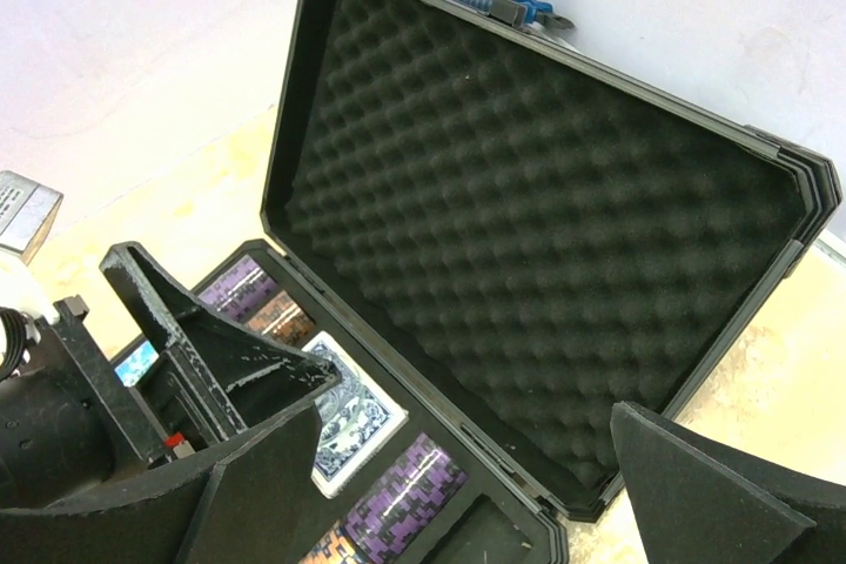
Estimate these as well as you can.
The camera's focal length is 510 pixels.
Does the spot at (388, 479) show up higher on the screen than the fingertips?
No.
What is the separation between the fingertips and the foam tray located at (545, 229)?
0.153 metres.
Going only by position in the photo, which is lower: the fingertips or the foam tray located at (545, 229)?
The fingertips.
